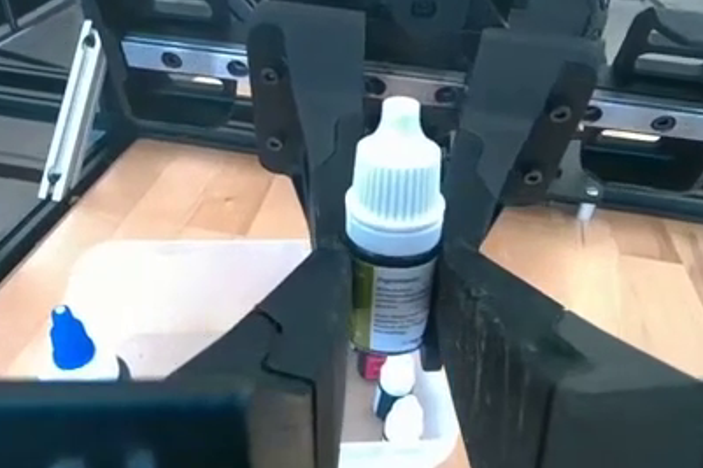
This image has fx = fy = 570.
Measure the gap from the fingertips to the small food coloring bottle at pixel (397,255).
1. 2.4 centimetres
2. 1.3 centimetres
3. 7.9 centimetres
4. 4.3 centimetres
2.
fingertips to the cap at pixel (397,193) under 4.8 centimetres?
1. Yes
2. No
1.
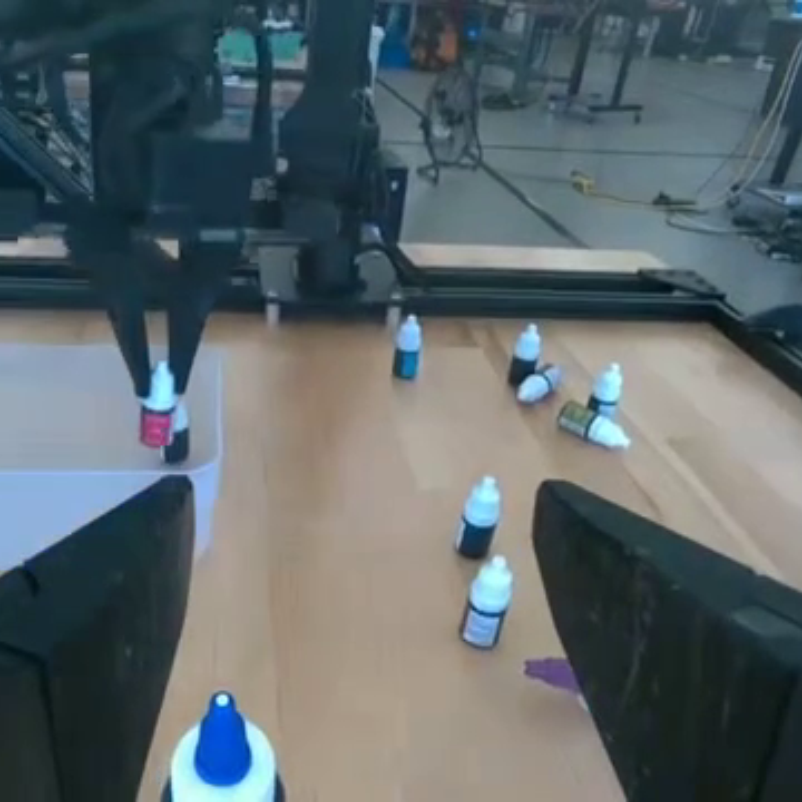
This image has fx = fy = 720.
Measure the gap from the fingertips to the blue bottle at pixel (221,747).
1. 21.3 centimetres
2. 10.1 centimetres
2.
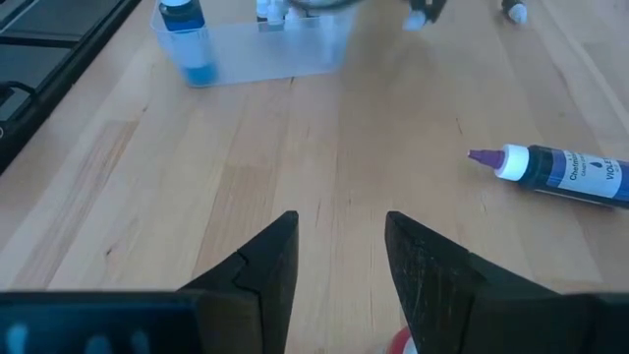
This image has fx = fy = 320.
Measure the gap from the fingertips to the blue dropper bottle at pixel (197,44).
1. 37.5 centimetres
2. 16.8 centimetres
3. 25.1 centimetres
3.
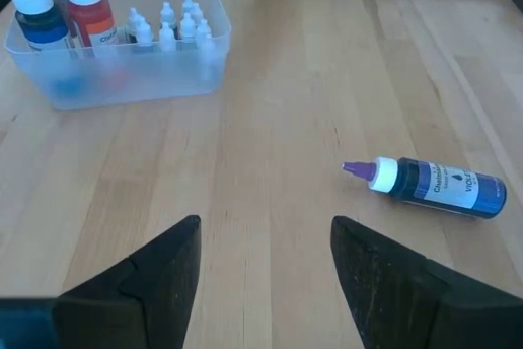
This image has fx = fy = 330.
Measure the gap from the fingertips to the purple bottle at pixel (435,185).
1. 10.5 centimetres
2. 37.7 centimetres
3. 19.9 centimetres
3.
